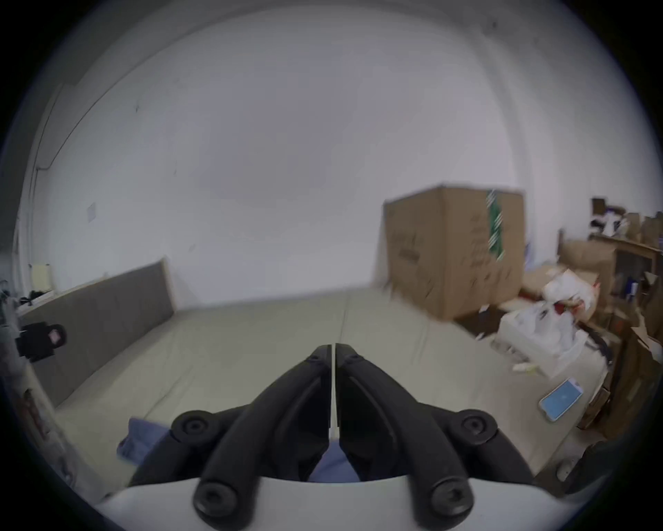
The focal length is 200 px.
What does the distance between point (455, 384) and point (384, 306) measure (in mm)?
608

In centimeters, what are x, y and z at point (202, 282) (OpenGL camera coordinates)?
(-85.1, -11.2, -111.8)

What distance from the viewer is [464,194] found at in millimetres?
569

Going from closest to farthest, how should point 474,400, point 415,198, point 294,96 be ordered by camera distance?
1. point 474,400
2. point 415,198
3. point 294,96

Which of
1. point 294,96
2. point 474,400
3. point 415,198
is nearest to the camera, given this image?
point 474,400

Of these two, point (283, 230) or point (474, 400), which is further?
point (283, 230)

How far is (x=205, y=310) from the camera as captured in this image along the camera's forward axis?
112.1 cm

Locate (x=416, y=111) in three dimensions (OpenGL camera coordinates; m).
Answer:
(0.611, 1.104, -1.027)

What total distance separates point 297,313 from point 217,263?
2.000ft

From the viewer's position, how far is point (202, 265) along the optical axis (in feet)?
3.618

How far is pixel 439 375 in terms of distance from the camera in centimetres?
43.4

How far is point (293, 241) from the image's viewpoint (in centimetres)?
113.7

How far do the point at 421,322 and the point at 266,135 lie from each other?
133.4 cm

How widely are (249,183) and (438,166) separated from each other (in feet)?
4.117

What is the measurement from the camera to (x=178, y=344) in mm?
684

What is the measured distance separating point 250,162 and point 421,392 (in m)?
1.355

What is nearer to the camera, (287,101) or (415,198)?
(415,198)

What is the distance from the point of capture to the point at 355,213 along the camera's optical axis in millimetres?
1141

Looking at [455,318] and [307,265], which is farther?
[307,265]

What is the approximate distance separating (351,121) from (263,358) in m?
1.364

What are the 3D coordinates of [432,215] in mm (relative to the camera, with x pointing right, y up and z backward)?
(374, 185, -648)

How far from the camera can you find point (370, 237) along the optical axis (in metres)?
1.174

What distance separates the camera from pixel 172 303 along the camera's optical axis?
1081 mm
